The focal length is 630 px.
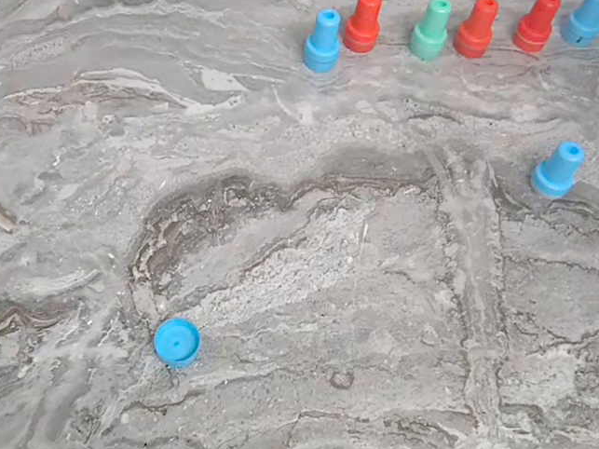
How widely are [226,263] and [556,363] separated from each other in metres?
0.207

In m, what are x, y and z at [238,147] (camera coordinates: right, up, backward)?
(-0.044, 0.049, -0.444)

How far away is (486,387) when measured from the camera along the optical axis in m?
0.368

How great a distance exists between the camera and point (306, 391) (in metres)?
0.350

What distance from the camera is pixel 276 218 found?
1.362ft

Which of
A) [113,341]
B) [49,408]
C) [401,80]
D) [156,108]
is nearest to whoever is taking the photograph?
[49,408]

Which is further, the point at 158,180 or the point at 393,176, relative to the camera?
the point at 393,176

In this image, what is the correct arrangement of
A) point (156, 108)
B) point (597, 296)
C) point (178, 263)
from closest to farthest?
point (178, 263) < point (597, 296) < point (156, 108)

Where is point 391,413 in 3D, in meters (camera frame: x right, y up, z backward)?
(0.051, -0.100, -0.350)

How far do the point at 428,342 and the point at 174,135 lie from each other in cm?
21.6

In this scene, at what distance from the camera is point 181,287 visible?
37.5 cm

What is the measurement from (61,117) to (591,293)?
1.214ft

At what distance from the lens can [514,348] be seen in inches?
15.19

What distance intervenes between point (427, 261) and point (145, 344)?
0.608ft

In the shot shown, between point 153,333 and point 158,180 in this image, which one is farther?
point 158,180

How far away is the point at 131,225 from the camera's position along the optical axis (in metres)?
0.395

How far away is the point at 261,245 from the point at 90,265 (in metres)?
0.107

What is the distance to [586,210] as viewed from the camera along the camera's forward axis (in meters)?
0.455

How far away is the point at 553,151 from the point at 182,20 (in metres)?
0.297

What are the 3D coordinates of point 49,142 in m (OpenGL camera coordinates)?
(-0.172, 0.052, -0.423)

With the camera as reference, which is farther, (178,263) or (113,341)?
(178,263)

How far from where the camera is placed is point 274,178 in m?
0.434

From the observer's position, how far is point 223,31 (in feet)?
1.672
